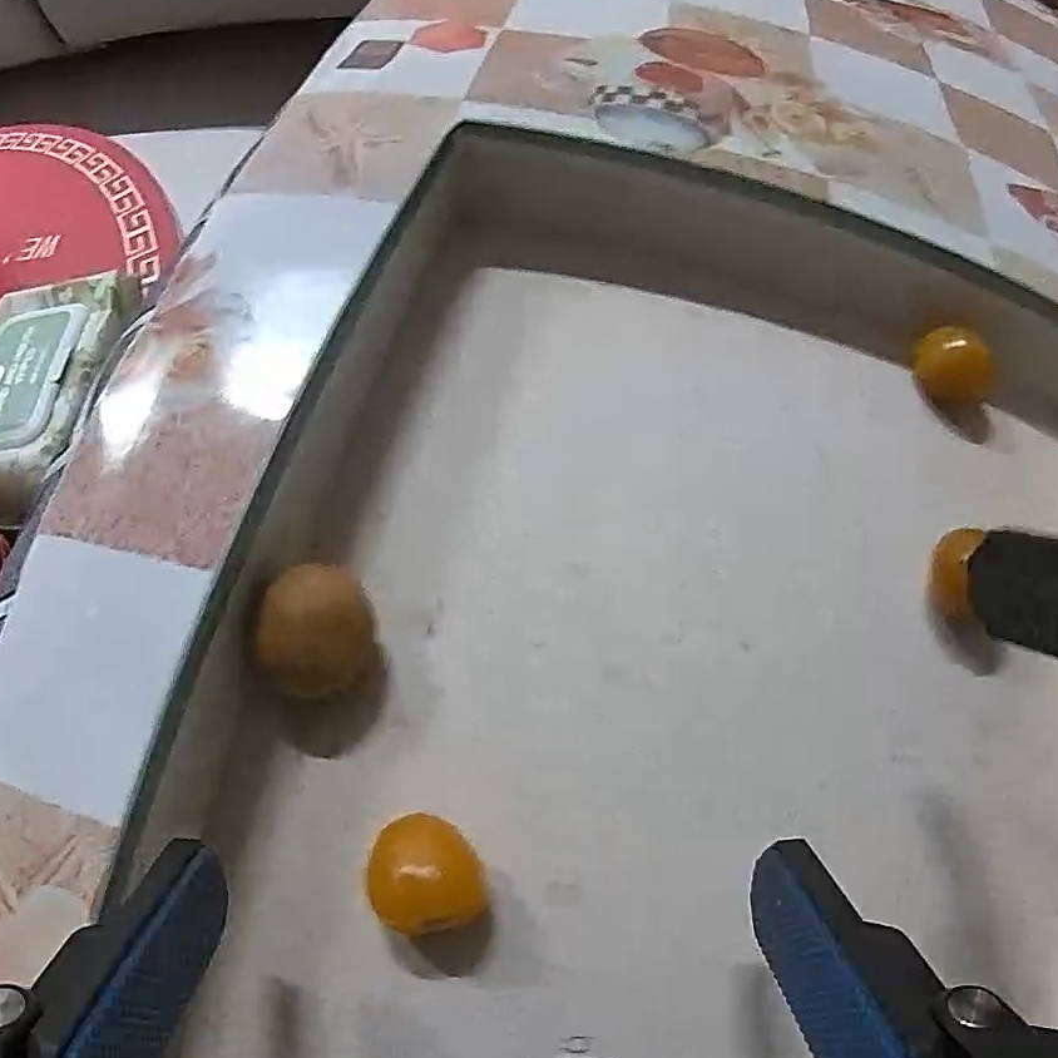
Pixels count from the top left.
Give your best guess for how wide the small orange fruit located at <426, 874> is. Reply in plain English.
It measures about 2 centimeters.
Which is closer to the camera if you compare the desk located at <859, 72> and the small orange fruit located at <426, 874>? Reply in plain English.
The small orange fruit, it seems.
What's the camera's distance to the brown fruit located at <316, 632>? Reply in plain English.
Around 14 centimeters.
How far is the desk located at <859, 72> located from the shallow box located at <357, 285>? Reply in plain English.
That's roughly 27 centimeters.
